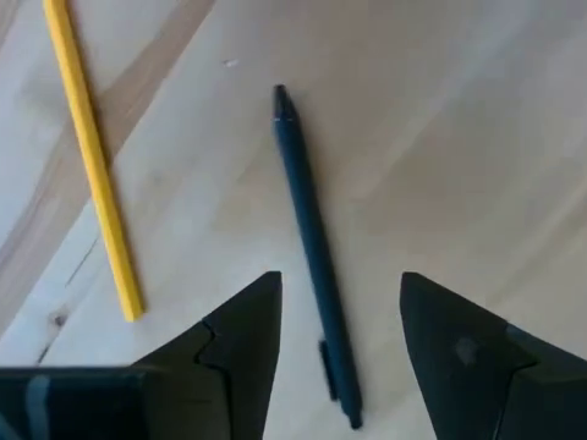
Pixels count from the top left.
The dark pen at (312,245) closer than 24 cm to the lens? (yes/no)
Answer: yes
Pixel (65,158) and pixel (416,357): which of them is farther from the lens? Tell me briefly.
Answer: Between pixel (65,158) and pixel (416,357), the one lying at greater depth is pixel (65,158).
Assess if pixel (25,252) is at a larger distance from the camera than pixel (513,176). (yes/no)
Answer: yes
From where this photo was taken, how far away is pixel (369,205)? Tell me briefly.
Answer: From the lens, pixel (369,205) is about 14.8 cm away.
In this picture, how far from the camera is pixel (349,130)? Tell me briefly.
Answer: The distance between the lens and pixel (349,130) is 14.3 cm.
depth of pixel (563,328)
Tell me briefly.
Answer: Pixel (563,328) has a depth from the camera of 15.0 cm.
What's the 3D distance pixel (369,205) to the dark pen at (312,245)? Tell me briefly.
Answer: The real-world distance between pixel (369,205) and the dark pen at (312,245) is approximately 2.7 cm.
